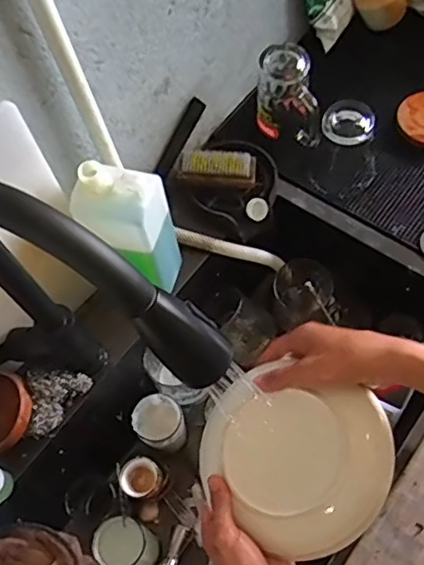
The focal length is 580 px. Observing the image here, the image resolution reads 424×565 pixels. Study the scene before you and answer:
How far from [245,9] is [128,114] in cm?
24.3

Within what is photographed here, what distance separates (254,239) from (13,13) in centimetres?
40.8

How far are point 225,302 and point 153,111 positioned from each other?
280 mm

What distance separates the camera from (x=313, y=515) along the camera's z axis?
554 mm

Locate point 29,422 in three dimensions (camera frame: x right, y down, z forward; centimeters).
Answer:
(-21.5, 16.7, 68.4)

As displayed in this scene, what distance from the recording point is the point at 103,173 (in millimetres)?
641

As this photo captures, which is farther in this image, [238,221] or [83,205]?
[238,221]

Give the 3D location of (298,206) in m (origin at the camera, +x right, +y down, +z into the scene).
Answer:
(0.126, -0.108, 0.845)

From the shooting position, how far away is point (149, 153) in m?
0.821

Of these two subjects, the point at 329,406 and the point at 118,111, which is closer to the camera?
the point at 329,406

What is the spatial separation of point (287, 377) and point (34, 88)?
379mm

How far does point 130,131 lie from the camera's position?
76.5 centimetres

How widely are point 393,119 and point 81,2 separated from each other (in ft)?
1.749

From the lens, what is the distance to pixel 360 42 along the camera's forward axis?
0.975 m

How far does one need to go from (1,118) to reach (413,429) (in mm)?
563

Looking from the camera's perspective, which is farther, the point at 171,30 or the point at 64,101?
the point at 171,30

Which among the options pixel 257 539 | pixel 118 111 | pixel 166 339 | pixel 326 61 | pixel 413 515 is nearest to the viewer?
pixel 166 339

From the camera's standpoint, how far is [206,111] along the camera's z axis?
892mm

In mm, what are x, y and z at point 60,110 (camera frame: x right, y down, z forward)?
(-159, -181, 649)

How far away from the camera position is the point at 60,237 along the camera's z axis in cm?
37.4

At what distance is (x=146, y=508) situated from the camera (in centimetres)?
83.7

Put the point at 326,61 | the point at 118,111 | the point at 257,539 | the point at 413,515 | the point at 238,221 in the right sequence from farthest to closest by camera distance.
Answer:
the point at 326,61
the point at 238,221
the point at 118,111
the point at 413,515
the point at 257,539

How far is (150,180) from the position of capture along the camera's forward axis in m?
0.645
